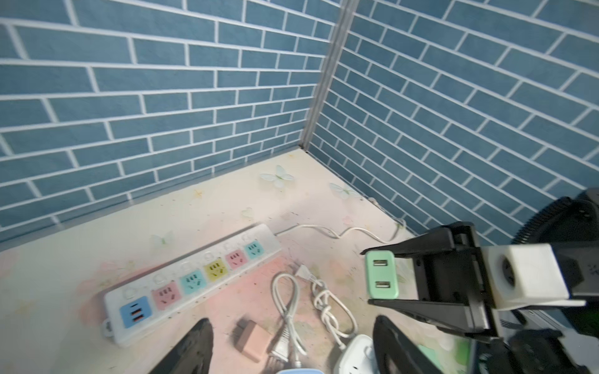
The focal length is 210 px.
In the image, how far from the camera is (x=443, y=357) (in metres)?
0.424

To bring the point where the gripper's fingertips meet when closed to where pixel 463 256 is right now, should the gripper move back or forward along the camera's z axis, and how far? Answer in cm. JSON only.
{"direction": "forward", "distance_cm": 10.1}

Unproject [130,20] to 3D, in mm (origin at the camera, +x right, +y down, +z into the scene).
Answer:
(-237, -247, 308)

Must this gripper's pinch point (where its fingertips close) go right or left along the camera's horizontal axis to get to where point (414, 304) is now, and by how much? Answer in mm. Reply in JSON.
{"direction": "right", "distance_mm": 112}

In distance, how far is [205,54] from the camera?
414mm

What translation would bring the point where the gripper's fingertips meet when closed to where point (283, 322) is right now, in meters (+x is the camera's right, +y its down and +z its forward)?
(-0.017, 0.160, 0.292)

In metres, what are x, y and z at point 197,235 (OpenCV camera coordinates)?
(-0.205, 0.071, 0.455)

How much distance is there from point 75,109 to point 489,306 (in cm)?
55.6

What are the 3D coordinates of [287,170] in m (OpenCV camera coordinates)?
(-0.017, -0.094, 0.712)

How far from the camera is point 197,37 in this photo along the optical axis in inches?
15.28

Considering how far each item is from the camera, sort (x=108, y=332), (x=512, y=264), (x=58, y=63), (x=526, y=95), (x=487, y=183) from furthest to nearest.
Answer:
(x=487, y=183) > (x=526, y=95) > (x=108, y=332) > (x=58, y=63) > (x=512, y=264)

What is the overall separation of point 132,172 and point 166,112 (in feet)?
0.448

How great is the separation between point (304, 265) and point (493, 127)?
1.873 ft

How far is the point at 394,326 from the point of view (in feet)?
0.269

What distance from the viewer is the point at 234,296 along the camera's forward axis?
392 millimetres

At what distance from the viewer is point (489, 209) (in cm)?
59.0

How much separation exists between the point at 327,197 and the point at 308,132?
30.8 cm

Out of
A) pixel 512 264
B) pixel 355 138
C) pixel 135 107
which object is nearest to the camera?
pixel 512 264

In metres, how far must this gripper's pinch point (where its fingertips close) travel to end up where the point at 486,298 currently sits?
0.193

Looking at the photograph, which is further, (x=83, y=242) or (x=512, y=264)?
(x=83, y=242)

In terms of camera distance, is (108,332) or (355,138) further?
(355,138)

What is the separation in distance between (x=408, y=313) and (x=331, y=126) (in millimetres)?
695

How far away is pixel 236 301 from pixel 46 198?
358 millimetres

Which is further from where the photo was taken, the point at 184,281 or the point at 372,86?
the point at 372,86

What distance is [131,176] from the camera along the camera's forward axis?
1.445 ft

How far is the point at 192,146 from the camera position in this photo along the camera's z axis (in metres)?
0.516

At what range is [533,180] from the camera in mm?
513
